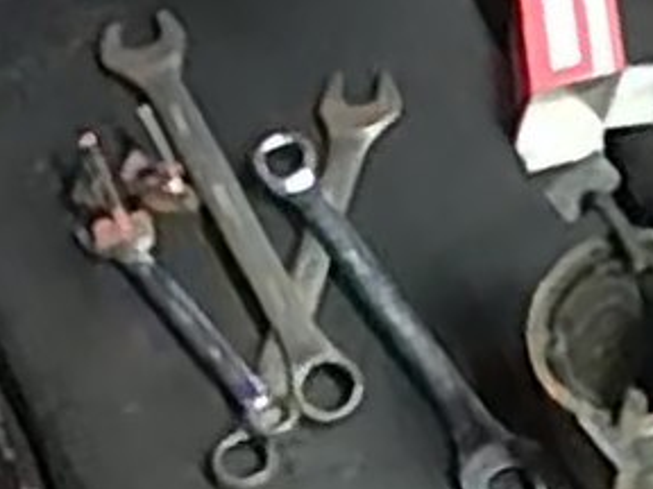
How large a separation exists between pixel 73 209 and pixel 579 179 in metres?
0.261

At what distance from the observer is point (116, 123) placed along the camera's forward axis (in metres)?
0.790

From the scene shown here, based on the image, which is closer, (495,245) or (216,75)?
(495,245)

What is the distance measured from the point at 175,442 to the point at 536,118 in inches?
8.29

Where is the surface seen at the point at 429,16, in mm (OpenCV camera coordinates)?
(48, -105, 800)

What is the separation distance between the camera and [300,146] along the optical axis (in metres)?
0.776

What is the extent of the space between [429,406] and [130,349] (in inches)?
5.56

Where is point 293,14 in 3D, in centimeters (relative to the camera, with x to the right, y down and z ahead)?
(-1.5, -10.8, 81.9)

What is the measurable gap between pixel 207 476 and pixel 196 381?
55mm

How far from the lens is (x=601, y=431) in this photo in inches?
22.12

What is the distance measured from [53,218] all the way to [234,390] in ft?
0.405

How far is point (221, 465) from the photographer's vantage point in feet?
2.316

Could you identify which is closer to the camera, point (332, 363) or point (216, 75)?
point (332, 363)

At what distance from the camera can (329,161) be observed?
30.26 inches

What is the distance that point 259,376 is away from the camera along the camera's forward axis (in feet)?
2.369

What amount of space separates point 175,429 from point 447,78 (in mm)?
202

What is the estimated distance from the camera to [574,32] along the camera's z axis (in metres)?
0.756

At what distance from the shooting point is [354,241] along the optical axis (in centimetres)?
74.2

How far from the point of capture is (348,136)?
30.57 inches

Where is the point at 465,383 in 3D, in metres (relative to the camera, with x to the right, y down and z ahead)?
(0.058, 0.058, 0.711)
